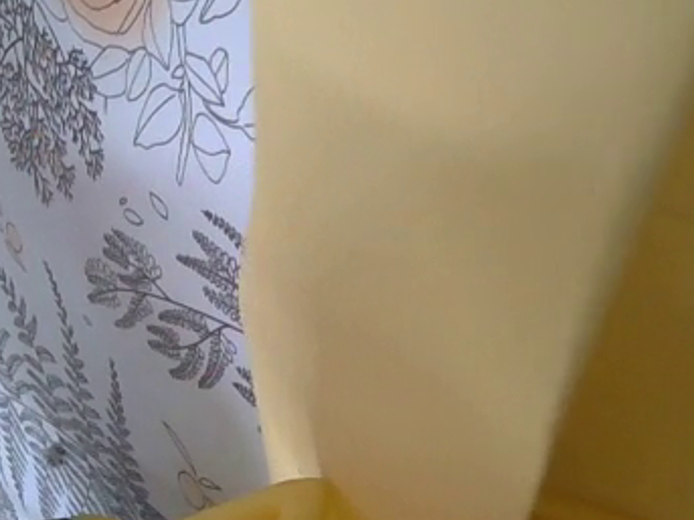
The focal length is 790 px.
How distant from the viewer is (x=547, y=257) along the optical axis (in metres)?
0.068

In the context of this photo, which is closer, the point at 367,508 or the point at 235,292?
the point at 367,508

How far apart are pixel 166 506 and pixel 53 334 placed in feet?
0.158

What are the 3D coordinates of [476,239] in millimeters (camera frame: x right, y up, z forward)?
(12, 2, 71)

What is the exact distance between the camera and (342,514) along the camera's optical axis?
96 mm

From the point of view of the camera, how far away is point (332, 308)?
88mm

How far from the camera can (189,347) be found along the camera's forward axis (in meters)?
0.136

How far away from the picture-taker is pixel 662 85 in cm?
5.9

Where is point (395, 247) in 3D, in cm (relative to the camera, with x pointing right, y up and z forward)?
(0.5, 0.1, 7.9)

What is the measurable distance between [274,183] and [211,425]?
61 mm

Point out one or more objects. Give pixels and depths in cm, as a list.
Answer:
- sheet (502, 128): 6.6 cm

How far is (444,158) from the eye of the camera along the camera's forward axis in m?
0.071

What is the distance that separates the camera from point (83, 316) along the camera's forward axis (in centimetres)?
16.6

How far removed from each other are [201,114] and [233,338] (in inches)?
1.38

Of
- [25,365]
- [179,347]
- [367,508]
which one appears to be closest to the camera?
[367,508]

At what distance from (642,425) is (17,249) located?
15.3 cm

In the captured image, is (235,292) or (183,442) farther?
(183,442)

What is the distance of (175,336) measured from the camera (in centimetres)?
13.8
